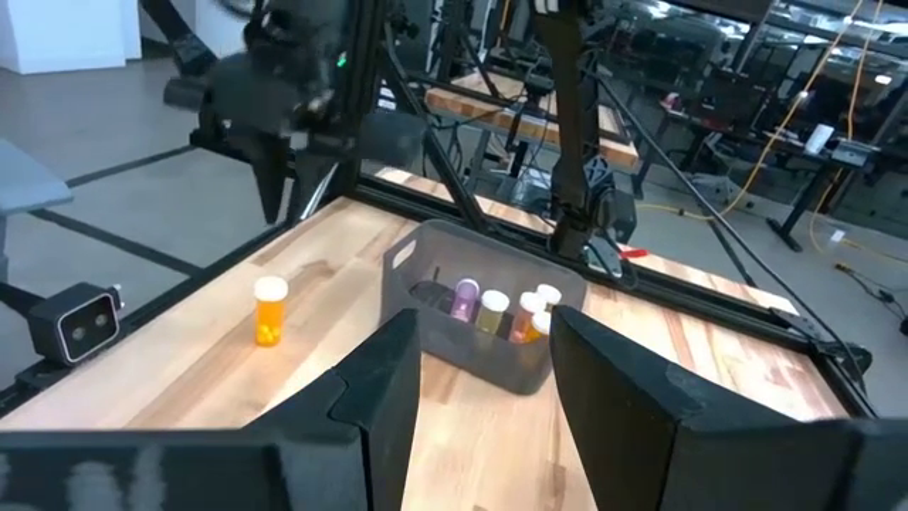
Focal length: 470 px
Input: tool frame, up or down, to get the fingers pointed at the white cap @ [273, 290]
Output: It's down in the gripper's frame.
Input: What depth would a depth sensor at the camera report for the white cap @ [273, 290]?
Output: Roughly 39.4 cm from the viewpoint.
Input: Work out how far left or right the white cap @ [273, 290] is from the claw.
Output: Approximately 16.3 cm to the left.
